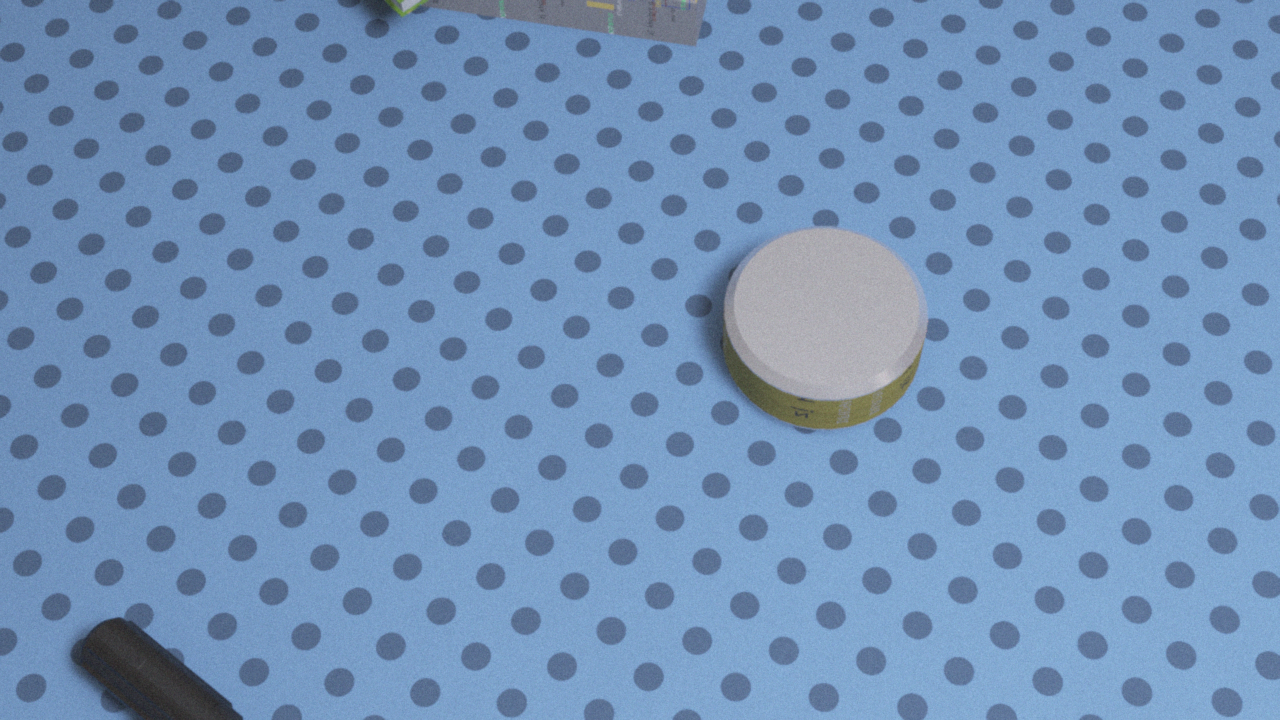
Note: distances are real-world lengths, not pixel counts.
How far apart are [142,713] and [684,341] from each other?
0.271 metres

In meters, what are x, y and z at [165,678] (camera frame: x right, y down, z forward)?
(-0.181, 0.121, 0.702)

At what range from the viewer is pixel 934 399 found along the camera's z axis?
78.3 cm

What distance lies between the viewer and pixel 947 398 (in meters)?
0.783

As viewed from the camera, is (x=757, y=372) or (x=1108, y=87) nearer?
(x=757, y=372)

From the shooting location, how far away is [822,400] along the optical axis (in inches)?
29.52

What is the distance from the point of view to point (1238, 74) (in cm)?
86.6

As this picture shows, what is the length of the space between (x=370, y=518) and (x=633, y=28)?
275 millimetres

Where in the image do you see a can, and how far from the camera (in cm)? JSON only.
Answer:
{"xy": [824, 327], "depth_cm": 76.1}

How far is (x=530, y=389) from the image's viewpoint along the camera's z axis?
78.9 cm

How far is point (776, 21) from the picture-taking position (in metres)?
0.888

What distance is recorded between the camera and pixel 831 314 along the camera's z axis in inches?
30.09

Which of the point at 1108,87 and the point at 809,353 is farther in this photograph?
the point at 1108,87

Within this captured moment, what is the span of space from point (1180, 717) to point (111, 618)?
0.417 metres

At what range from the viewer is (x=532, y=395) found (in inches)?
31.02

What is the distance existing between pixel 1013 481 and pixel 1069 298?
0.311ft

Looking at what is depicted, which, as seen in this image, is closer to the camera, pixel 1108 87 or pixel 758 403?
pixel 758 403

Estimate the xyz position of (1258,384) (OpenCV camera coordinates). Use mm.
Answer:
(263, 10, 784)
